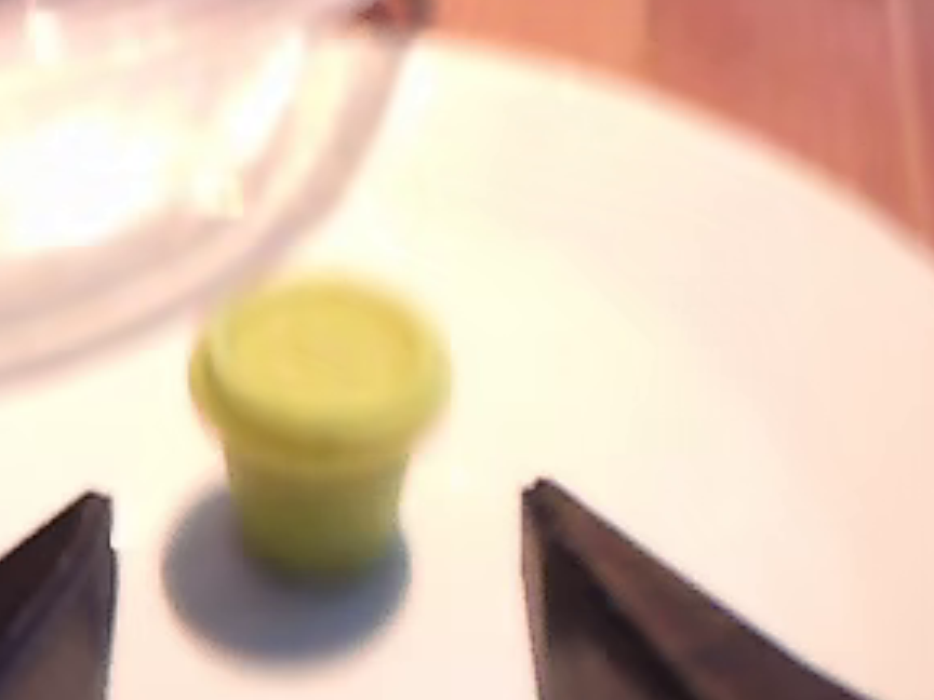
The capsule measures 1.0 inches across.
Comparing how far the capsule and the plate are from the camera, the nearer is the capsule.
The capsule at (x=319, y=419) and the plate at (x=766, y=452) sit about 2.8 inches from each other.
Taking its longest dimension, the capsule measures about 1.5 inches.
